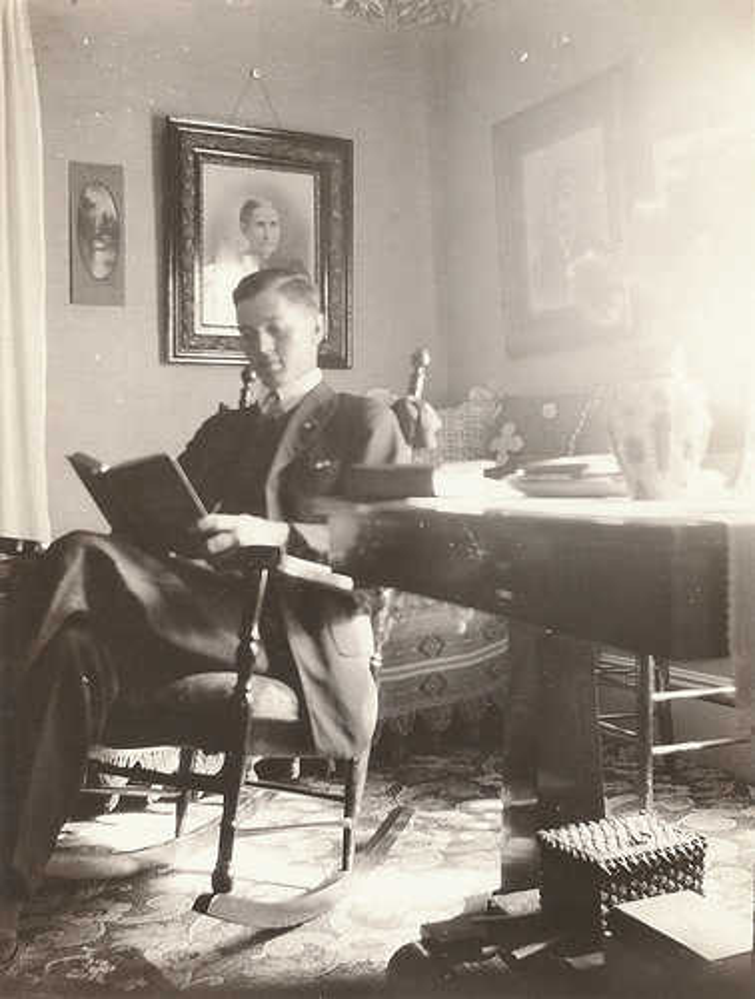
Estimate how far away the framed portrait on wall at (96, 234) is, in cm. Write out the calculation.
Endpoints: (97, 163), (96, 306)
Physical size ≈ 38.2 cm
Size in pixels = sqrt((97 - 96)^2 + (306 - 163)^2) = 143 px
Focal length ≈ 1040 px
Distance from the camera = focal length * physical size / size in pixels = 1040 * 38.2 / 143 = 277.8 cm
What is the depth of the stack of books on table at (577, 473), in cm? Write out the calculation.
Endpoints: (512, 479), (623, 475)
Physical size ≈ 15.1 cm
Size in pixels = sqrt((623 - 512)^2 + (479 - 475)^2) = 111 px
Distance from the camera = focal length * physical size / size in pixels = 1040 * 15.1 / 111 = 141.5 cm
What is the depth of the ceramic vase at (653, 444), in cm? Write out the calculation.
Endpoints: (660, 375), (660, 499)
Physical size ≈ 14.9 cm
Size in pixels = 499 - 375 = 124 px
Distance from the camera = focal length * physical size / size in pixels = 1040 * 14.9 / 124 = 125.0 cm
